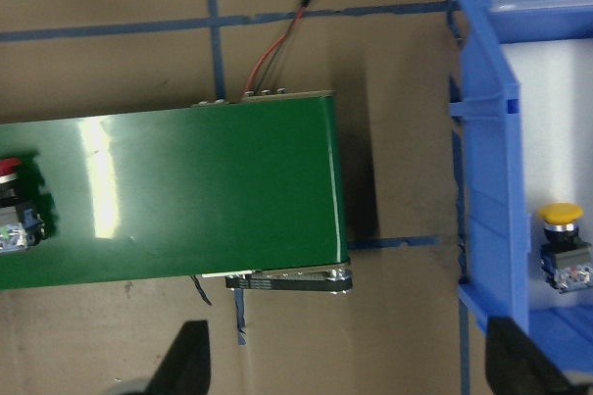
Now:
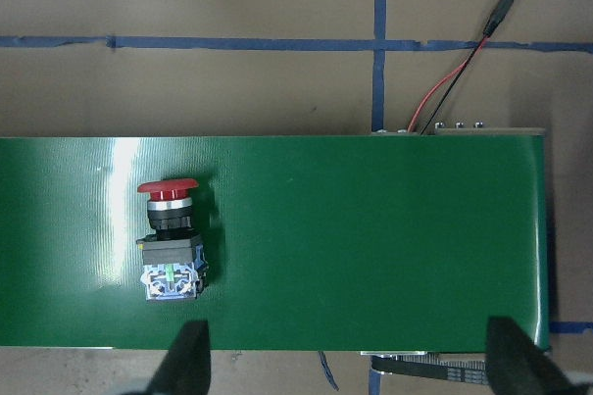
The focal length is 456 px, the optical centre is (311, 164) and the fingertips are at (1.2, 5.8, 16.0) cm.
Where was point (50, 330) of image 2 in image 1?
out of view
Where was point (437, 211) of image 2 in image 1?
[249, 164]
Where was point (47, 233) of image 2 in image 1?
out of view
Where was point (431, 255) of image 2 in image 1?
[248, 198]
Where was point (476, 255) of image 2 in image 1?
[285, 195]
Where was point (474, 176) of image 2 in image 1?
[278, 134]
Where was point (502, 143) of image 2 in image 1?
[298, 105]
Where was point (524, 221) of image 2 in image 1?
[321, 166]
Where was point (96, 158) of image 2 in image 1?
out of view
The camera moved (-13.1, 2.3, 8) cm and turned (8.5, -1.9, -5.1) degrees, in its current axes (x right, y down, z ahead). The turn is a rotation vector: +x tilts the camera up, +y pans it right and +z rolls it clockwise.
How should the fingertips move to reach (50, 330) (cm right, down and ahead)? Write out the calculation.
In image 1: out of view, so can't triangulate
Estimated depth ≈ 32.1 cm
Right of the camera ≈ -18.5 cm
Down from the camera ≈ 11.8 cm
Offset = (right, down, depth) − fingertips = (-18.5, 11.8, 32.1) − (1.2, 5.8, 16.0) = (-19.7, 6.0, 16.1) cm
Would closing now pinch that exact spot? no
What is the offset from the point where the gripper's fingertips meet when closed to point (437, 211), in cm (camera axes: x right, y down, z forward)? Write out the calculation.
In image 1: (249, 164)
Lens distortion: small
Without the rotation = (249, 164) rotated by (-8.5, 1.9, 5.1) degrees = (261, 227)
Disparity in x = 261 − 437 = -176 px
Pixels from centre = 261 − 311 = -50 px
Depth = (focal length × move right − pixels from centre × move ahead) ÷ disparity = (456 × (-13.1) − (-50) × 8) ÷ (-176) = (-5973.6 − (-400)) ÷ (-176) = -5573.6 ÷ (-176) = 31.7 cm
Right of the camera = (x − centre x) × depth ÷ focal length = (437 − 311) × 31.7 ÷ 456 = 8.8 cm
Down from the camera = (y − centre y) × depth ÷ focal length = (211 − 164) × 31.7 ÷ 456 = 3.3 cm
Offset = (right, down, depth) − fingertips = (8.8, 3.3, 31.7) − (1.2, 5.8, 16.0) = (7.6, -2.5, 15.7) cm
Would closing now pinch that exact spot? no
